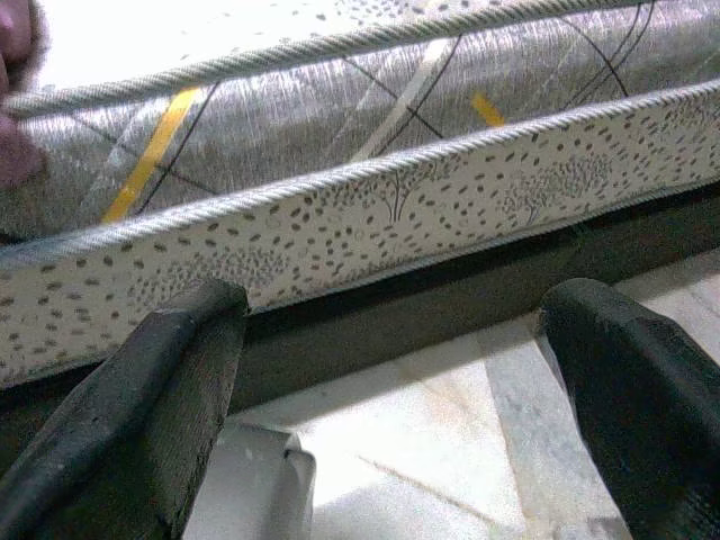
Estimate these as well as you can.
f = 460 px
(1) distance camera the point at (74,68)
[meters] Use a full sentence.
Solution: From the lens, the point at (74,68) is about 0.234 meters away.
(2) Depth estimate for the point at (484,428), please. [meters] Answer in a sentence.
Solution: The distance between the camera and the point at (484,428) comes out to 0.564 meters.
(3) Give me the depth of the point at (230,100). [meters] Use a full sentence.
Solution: The point at (230,100) appears at a camera distance of 0.238 meters.
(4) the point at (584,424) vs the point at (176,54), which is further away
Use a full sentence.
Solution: Between the point at (584,424) and the point at (176,54), the more distant from the lens is the point at (176,54).
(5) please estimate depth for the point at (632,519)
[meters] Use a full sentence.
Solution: The distance from the camera to the point at (632,519) is 0.072 meters.
